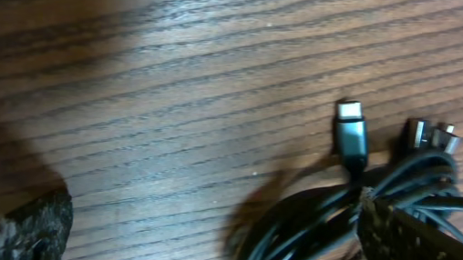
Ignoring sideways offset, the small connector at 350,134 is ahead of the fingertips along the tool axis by 0.033 m.
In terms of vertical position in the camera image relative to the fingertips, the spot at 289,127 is further up.
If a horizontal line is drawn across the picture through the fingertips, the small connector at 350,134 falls above it.
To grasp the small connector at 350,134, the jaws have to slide right.
